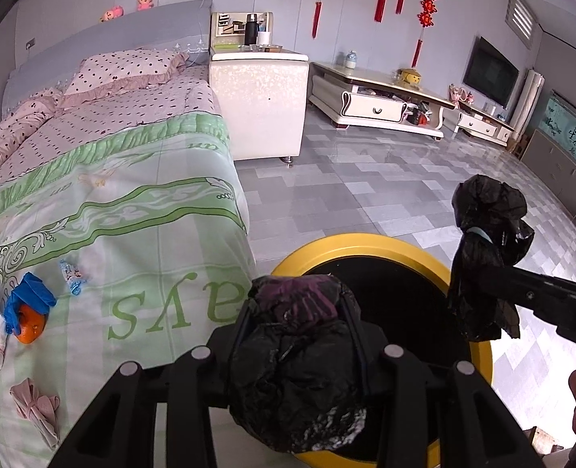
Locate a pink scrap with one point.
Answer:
[34, 405]

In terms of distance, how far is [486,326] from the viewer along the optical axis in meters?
0.110

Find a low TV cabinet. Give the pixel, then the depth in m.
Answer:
(378, 103), 1.691 m

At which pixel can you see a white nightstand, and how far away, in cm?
[260,107], 105.6 cm

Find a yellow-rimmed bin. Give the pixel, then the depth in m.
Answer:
(378,248), 0.292 m

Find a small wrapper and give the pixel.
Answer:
(73, 278)

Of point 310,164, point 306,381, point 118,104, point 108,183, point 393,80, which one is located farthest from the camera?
point 393,80

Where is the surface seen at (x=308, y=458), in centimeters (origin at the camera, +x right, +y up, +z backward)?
(1.3, -16.1, -12.4)

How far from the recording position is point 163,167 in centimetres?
40.3

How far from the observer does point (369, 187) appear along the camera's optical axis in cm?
127.4

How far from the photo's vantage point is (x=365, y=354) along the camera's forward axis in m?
0.075

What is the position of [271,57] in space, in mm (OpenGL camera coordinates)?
(-81, 816, -930)

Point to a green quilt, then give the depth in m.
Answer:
(115, 220), 0.306 m

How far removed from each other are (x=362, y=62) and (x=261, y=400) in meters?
2.739

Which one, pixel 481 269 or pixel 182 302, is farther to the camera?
pixel 182 302

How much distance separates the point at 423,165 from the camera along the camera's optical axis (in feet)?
5.291

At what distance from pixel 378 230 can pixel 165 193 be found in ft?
2.976

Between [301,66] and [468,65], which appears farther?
[468,65]

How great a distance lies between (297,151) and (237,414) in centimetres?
134.0

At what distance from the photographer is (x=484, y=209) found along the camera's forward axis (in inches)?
5.31

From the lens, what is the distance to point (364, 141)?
172.4cm

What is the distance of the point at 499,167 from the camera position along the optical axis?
214.2 cm

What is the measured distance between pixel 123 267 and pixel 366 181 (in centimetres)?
127.9
